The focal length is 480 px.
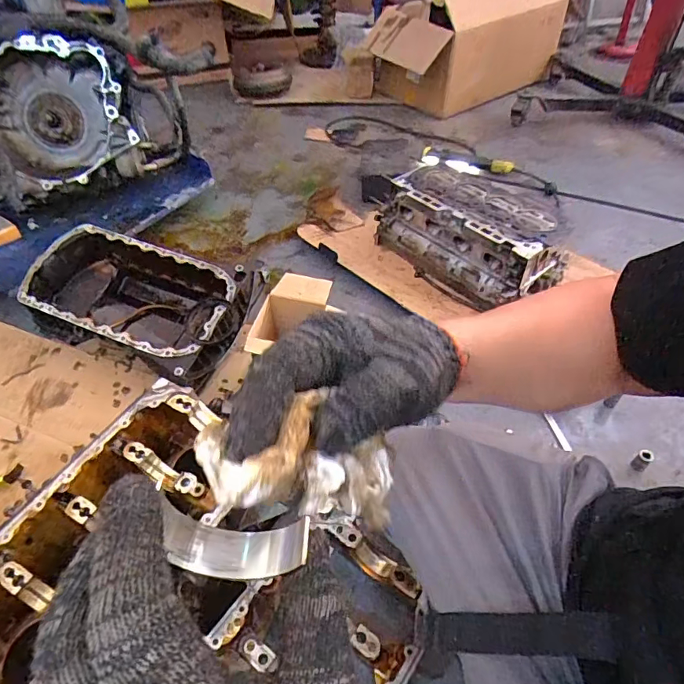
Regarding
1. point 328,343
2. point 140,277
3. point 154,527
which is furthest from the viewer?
point 140,277

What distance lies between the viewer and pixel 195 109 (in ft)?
6.444

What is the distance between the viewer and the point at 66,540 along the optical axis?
0.623 meters

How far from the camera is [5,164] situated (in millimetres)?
1226

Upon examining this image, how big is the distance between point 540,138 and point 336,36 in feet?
3.283

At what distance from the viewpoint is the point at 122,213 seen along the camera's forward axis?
55.28 inches

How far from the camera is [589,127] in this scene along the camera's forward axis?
1.955 metres

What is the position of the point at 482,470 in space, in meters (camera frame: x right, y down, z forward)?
(0.169, 0.154, 0.573)

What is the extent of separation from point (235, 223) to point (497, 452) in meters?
1.171

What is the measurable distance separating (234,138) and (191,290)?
3.353 ft

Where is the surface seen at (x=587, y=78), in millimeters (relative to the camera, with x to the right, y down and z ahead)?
(1167, -1252, 2270)

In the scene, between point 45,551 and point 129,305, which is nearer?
point 45,551

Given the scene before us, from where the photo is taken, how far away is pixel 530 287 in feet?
3.863

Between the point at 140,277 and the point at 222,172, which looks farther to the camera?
the point at 222,172

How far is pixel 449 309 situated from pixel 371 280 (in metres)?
0.231

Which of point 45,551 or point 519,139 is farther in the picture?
point 519,139

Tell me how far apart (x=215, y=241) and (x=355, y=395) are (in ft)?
4.374

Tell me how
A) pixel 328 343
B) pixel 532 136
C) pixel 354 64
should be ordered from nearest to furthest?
1. pixel 328 343
2. pixel 532 136
3. pixel 354 64

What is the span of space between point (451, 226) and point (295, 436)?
109.1cm

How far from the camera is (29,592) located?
1.817 ft

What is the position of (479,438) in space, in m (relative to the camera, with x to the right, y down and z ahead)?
(0.174, 0.122, 0.604)

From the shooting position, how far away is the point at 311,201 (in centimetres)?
152.4

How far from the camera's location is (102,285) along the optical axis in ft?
3.895
